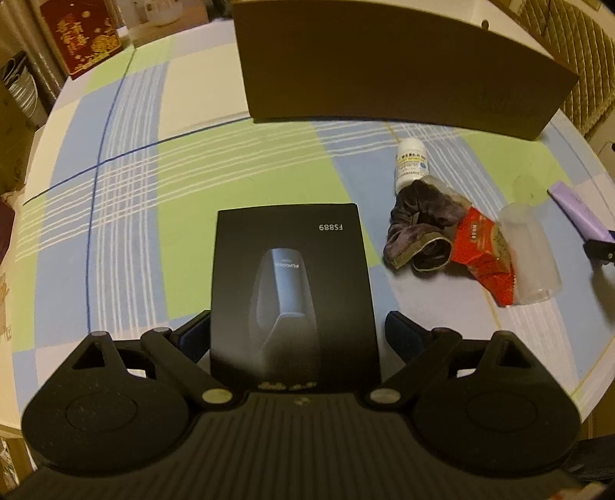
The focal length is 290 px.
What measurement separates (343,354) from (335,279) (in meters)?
0.037

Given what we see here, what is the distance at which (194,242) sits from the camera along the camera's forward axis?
0.649ft

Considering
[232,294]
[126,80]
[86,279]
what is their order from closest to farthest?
1. [232,294]
2. [86,279]
3. [126,80]

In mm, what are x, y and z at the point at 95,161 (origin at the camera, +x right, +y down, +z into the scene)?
(-216, -88, 234)

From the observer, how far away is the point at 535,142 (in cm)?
25.4

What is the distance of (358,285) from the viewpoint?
0.138 meters

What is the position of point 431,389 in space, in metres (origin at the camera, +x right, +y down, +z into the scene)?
(0.032, 0.035, 0.059)

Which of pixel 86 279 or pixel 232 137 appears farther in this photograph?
pixel 232 137

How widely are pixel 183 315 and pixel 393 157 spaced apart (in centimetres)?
20.7

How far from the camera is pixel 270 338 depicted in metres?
0.125

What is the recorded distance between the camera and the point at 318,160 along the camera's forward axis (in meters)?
0.230

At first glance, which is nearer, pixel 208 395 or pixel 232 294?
pixel 208 395

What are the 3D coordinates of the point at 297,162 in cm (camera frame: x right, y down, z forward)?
(-0.4, -6.8, 22.9)

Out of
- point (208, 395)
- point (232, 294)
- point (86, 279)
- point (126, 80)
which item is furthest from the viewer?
point (126, 80)

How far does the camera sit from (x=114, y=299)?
0.178 metres

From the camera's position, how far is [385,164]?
0.750ft

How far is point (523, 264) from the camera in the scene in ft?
0.515

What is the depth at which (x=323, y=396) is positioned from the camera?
61mm

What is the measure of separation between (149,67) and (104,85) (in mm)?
76

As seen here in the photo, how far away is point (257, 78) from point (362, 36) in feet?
0.299

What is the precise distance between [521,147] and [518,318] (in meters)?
0.207

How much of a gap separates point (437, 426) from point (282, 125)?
0.835 ft
